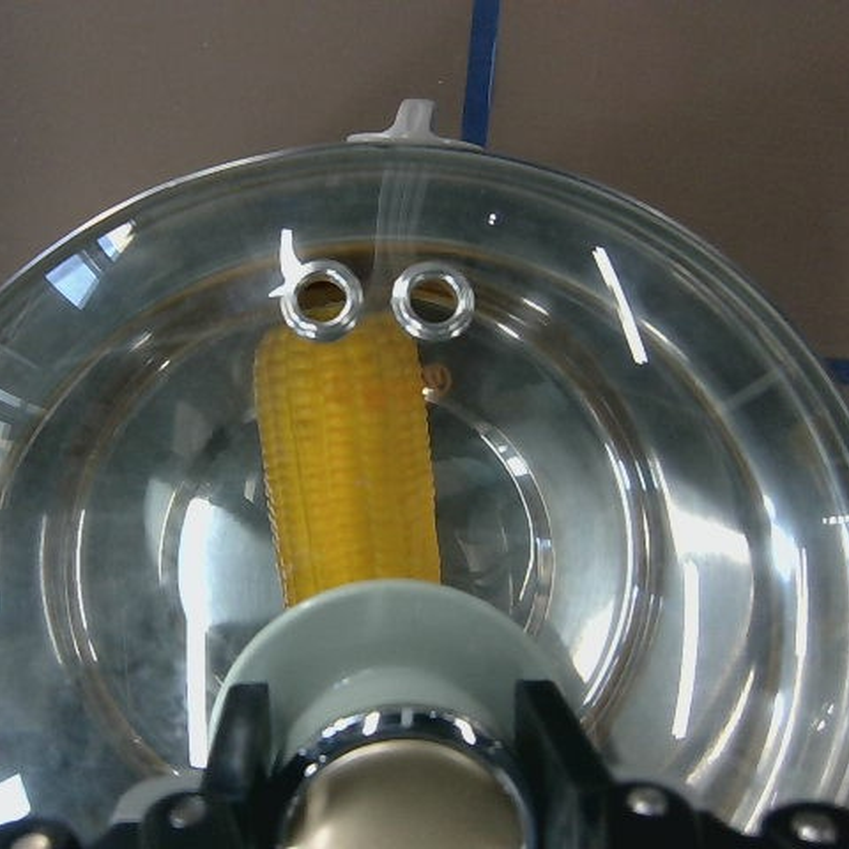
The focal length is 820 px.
**Question:** How far is it from the fingertips to the lid? Tell me briefly.
**Answer:** 5.0 inches from the fingertips.

